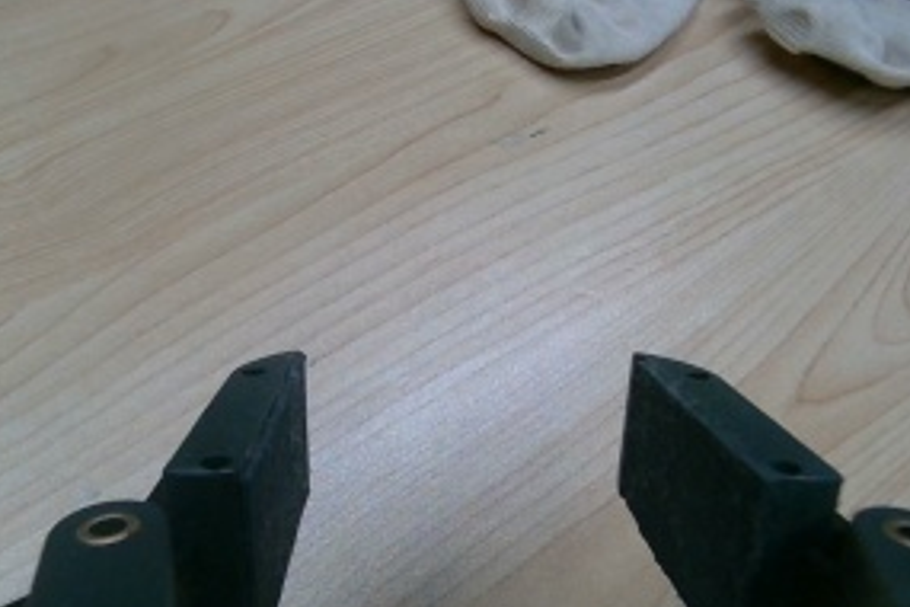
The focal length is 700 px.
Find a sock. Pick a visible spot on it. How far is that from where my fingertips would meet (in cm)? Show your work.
Where the fingertips would meet: pixel (458, 414), depth: about 11.4 cm
Sock: pixel (579, 23), depth: about 22.5 cm
Ahead = object depth - fingertip depth = 22.5 - 11.4 = 11.1 cm
Right of the fingertips: about 4.9 cm
Down from the fingertips: about -12.0 cm
Total distance = sqrt(ahead^2 + right^2 + down^2) = sqrt(11.1^2 + 4.9^2 + (-12.0)^2) = 17.1 cm
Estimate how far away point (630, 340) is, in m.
0.17
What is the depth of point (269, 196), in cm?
19.4
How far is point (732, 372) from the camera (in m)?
0.17
